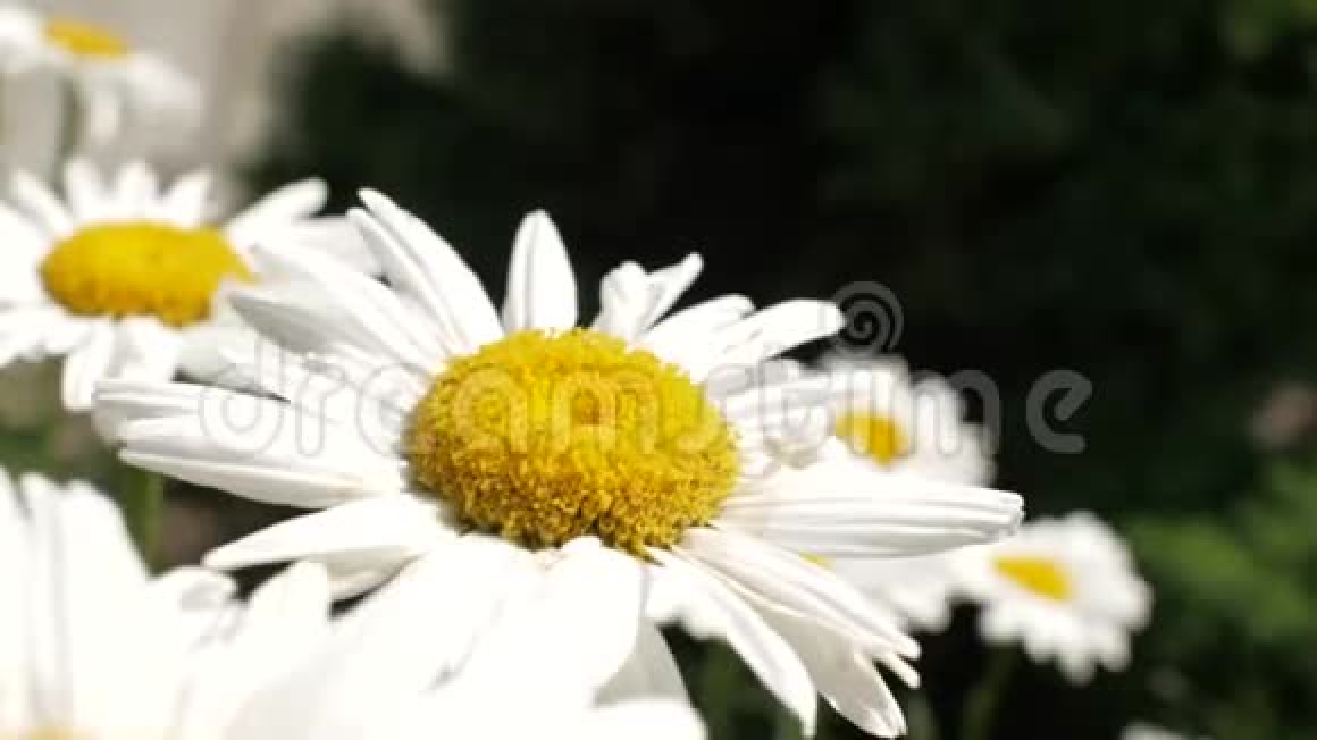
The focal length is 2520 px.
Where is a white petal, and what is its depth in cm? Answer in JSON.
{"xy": [868, 511], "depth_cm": 18.7}
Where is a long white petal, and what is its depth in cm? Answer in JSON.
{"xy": [795, 586], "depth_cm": 17.9}
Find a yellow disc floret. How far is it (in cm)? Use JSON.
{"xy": [573, 443], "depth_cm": 18.8}
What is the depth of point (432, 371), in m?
0.200
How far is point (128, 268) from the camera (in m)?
0.248
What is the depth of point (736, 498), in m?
0.195
